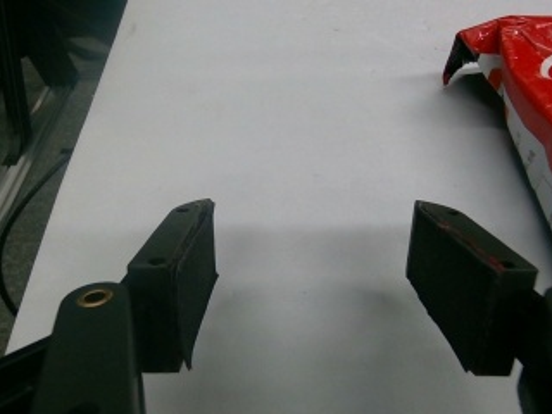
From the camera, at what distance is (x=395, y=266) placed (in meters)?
0.122

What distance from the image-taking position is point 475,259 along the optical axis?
2.62 inches

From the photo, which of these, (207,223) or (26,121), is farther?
(26,121)

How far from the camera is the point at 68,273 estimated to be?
126 millimetres

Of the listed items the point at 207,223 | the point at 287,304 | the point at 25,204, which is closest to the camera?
the point at 207,223

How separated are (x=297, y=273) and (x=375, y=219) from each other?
0.112 ft

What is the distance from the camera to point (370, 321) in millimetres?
112

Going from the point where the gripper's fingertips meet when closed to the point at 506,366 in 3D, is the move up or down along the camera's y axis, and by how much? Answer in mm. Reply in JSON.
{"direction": "down", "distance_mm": 21}

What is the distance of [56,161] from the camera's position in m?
1.029

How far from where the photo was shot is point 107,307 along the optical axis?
0.064 meters

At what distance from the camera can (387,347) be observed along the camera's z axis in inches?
4.24

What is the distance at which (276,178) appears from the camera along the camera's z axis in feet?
0.476

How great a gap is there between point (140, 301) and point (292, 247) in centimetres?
6.5

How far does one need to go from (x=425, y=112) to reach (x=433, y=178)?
1.42 inches

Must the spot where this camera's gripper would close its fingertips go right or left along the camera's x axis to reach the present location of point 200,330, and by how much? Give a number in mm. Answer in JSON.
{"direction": "left", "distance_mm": 32}

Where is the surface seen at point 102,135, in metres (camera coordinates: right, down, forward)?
(-0.076, -0.031, 0.163)

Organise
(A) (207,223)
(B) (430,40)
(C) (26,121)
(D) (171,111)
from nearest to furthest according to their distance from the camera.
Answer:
(A) (207,223), (D) (171,111), (B) (430,40), (C) (26,121)

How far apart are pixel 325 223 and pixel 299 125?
50mm

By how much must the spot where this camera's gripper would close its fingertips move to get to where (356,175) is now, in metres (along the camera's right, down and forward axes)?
(0.021, -0.020, 0.030)

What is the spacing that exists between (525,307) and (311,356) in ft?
0.199

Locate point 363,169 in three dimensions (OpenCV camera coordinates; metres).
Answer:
(0.034, -0.014, 0.145)

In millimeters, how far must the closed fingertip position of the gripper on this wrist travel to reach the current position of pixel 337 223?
22

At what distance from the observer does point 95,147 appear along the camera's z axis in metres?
0.159

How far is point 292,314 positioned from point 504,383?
5.8cm

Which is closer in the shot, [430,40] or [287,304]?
[287,304]

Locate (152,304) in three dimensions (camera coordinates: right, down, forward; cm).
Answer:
(-2.3, 1.9, 7.1)

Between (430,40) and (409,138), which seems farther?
(430,40)
